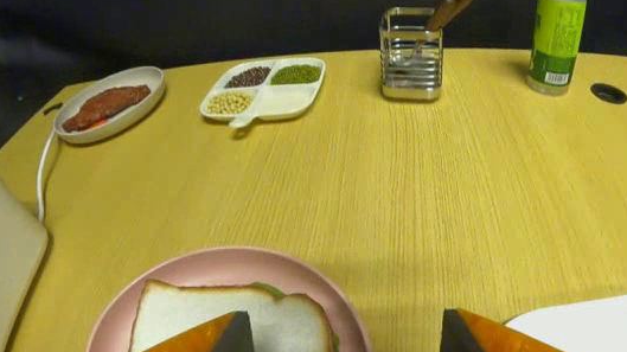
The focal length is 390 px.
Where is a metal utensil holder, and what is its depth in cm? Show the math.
Pixel: (411, 55)
Endpoints: (379, 53), (443, 53)
Span in the image = 443 - 379 = 64 px
Real span ~ 7.6 cm
Distance = focal length * real span / span in the image = 390 * 7.6 / 64 = 46.3 cm
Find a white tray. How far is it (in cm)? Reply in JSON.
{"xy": [605, 330], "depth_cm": 20.0}
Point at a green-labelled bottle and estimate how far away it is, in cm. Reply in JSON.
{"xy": [558, 24], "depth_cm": 38.5}
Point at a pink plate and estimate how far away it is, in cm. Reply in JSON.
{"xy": [198, 275], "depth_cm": 26.6}
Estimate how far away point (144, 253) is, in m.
0.308
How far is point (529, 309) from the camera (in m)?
0.234
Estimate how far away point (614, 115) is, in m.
0.409
